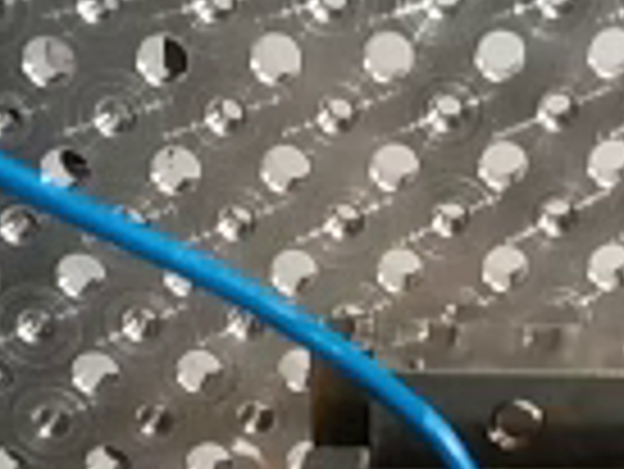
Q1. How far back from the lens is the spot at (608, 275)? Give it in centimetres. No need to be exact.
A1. 25 centimeters.

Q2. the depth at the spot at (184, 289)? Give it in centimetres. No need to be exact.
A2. 27 centimeters.

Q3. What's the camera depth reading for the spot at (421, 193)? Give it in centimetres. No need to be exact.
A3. 25 centimeters.

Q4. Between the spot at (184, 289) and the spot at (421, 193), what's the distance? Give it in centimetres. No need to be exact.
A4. 5 centimeters.

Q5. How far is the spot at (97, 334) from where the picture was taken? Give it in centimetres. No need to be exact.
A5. 27 centimeters.

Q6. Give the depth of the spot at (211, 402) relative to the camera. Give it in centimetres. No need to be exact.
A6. 27 centimeters.

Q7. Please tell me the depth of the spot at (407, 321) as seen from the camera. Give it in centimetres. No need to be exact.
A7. 26 centimeters.

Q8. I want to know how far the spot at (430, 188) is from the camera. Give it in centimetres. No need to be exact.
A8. 25 centimeters.

